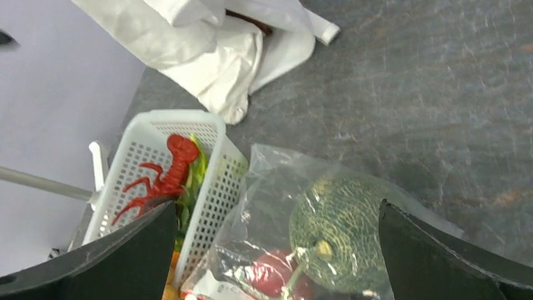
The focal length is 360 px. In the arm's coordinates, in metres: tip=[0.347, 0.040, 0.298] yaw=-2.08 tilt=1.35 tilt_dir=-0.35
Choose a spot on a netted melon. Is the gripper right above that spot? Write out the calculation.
Netted melon: at (342, 221)
Where the gripper would land: (436, 278)
Error right in the picture ≈ -0.048 m
Error up in the picture ≈ 0.042 m
Picture right, in the arm's axes = (cos(yaw), sin(yaw)) = (cos(-2.08), sin(-2.08)) = (-0.487, -0.873)
Picture up, in the arm's axes = (-sin(yaw), cos(yaw)) = (0.873, -0.487)
Move = error right * picture right + error up * picture up = -0.048 * (-0.487, -0.873) + 0.042 * (0.873, -0.487) = (0.060, 0.021) m
Goal = tip + move = (0.347, 0.040) + (0.060, 0.021) = (0.407, 0.061) m
Distance to move = sqrt(0.060^2 + 0.021^2) = 0.064 m
Lined up (within 0.02 m)? 0.064 >= 0.02, so no
